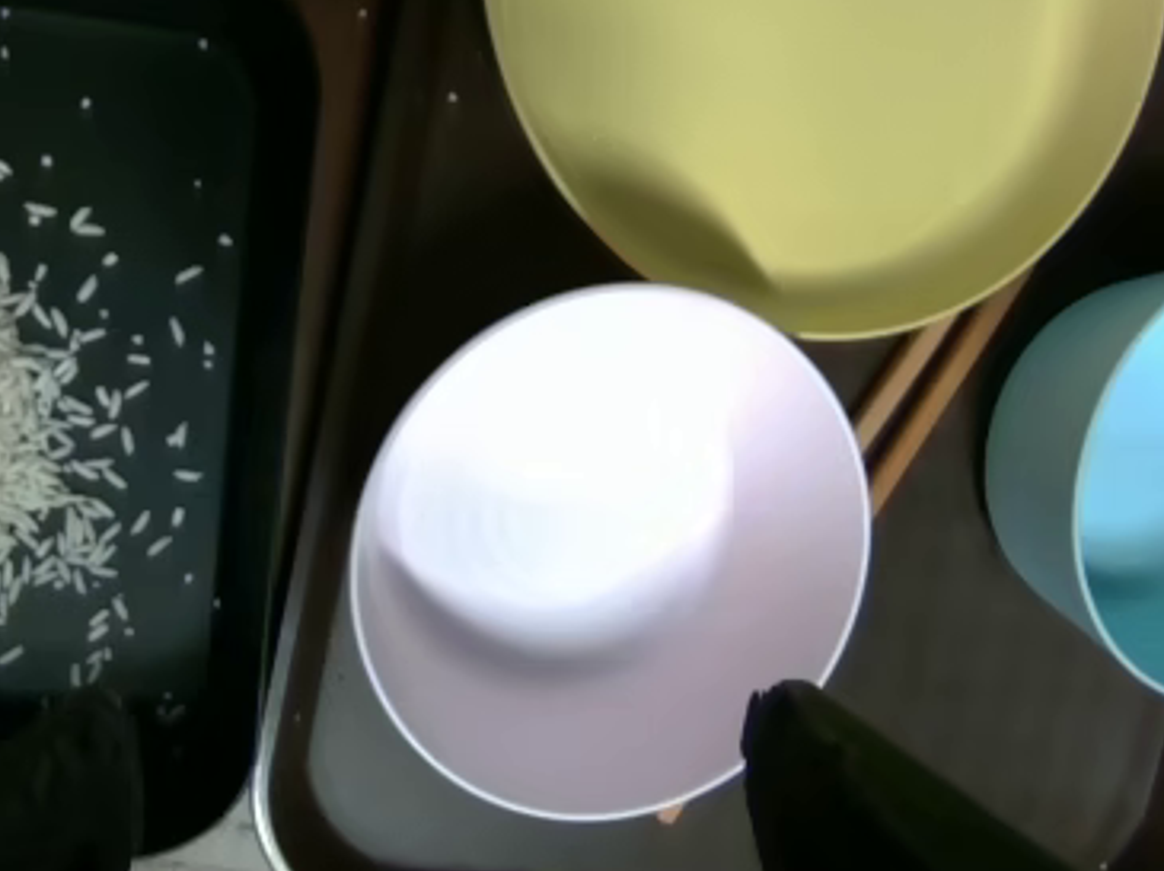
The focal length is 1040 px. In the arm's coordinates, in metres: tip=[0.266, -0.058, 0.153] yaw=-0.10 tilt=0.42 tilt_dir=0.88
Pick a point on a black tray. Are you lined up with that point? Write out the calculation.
Black tray: at (141, 30)
Spot straight below the gripper: (276, 452)
Offset right in the picture ≈ -0.028 m
Offset up in the picture ≈ 0.094 m
Picture right, in the arm's axes = (cos(yaw), sin(yaw)) = (cos(-0.10), sin(-0.10)) = (0.995, -0.100)
Picture up, in the arm's axes = (-sin(yaw), cos(yaw)) = (0.100, 0.995)
Move = offset right × picture right + offset up × picture up = -0.028 × (0.995, -0.100) + 0.094 × (0.100, 0.995) = (-0.018, 0.096) m
Target = tip + move = (0.266, -0.058) + (-0.018, 0.096) = (0.248, 0.038) m
Length of the move = √((-0.018)² + 0.096²) = 0.098 m
Lined up (within 0.02 m)? 0.098 ≥ 0.02, so no
